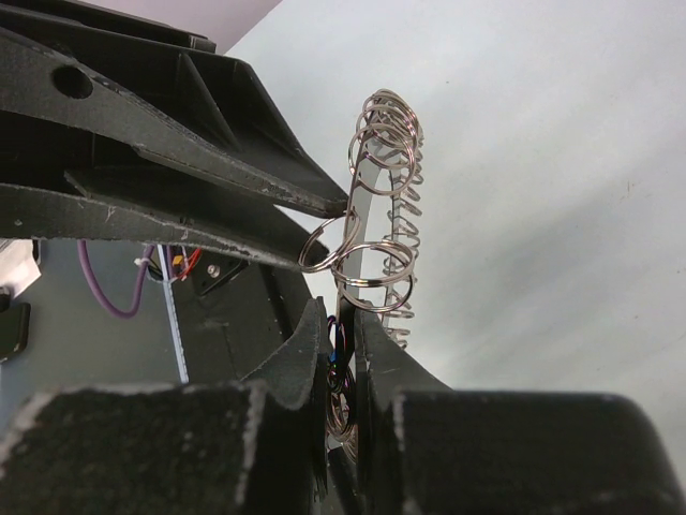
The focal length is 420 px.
What's the camera depth reading for the point at (87, 46)?
[A] 136 mm
[B] 86 mm
[C] 54 mm
[D] 34 mm
=> [A]
What's the camera depth reading for the point at (299, 165)?
[A] 90 mm
[B] 144 mm
=> [B]
What's the camera depth reading for the point at (522, 33)?
[A] 265 mm
[B] 184 mm
[C] 382 mm
=> [C]
What's the camera depth reading for the point at (158, 278)?
[A] 3253 mm
[B] 1758 mm
[C] 514 mm
[D] 950 mm
=> [C]
What's the camera depth reading for the point at (193, 167)?
[A] 305 mm
[B] 200 mm
[C] 132 mm
[D] 86 mm
=> [C]
What's the camera depth reading for the point at (144, 79)?
[A] 384 mm
[B] 240 mm
[C] 94 mm
[D] 150 mm
=> [D]
the camera and the point at (576, 177) less than 100 mm apart?
[A] No
[B] Yes
=> [A]
